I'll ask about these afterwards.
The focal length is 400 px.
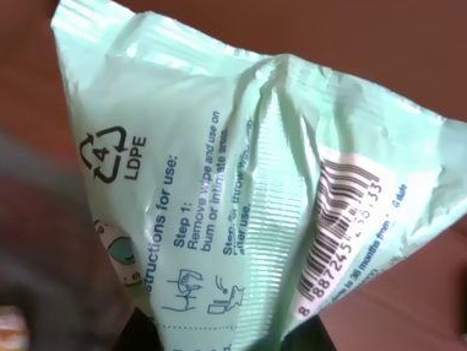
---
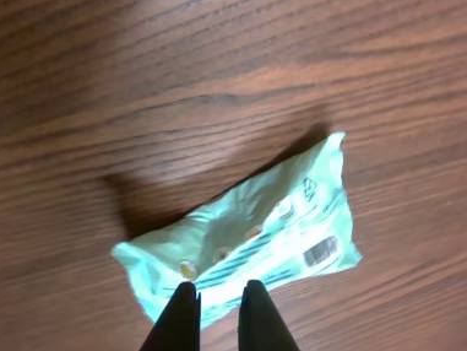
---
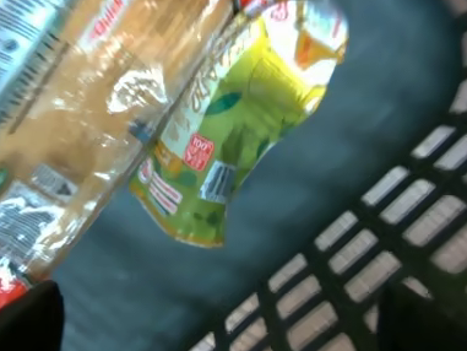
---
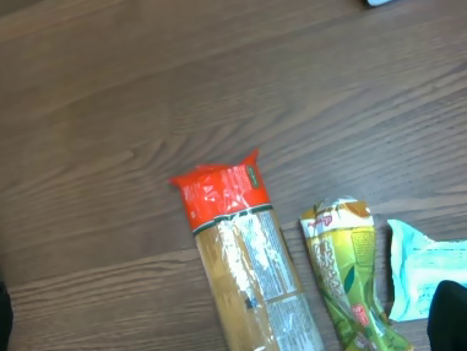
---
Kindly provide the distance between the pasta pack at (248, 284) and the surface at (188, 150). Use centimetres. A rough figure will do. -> 16 centimetres
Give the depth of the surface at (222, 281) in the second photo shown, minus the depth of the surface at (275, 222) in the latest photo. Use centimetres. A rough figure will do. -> -18 centimetres
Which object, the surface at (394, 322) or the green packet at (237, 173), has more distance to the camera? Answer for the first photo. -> The surface at (394, 322)
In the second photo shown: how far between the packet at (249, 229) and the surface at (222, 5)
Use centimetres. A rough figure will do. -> 10 centimetres
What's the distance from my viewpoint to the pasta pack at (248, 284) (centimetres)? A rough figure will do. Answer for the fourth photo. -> 36 centimetres
